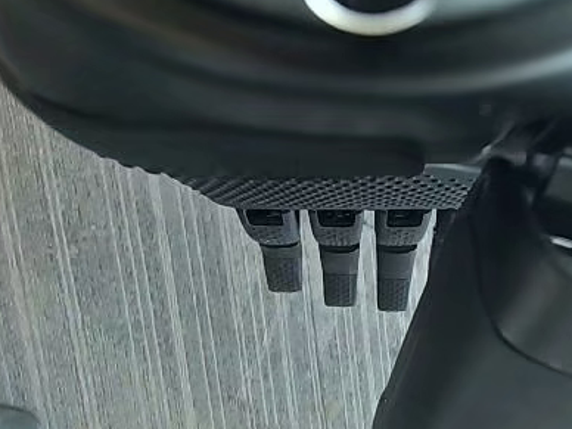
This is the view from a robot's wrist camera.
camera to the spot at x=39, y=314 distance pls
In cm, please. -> The camera is 53.8 cm from the spot at x=39, y=314.
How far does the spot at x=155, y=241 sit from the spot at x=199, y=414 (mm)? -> roughly 231 mm
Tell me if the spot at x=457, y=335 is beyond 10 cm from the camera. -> nope
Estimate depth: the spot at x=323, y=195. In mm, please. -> That's 109 mm.
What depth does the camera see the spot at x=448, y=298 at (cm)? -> I'd estimate 5.9 cm.
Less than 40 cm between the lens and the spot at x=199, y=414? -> nope
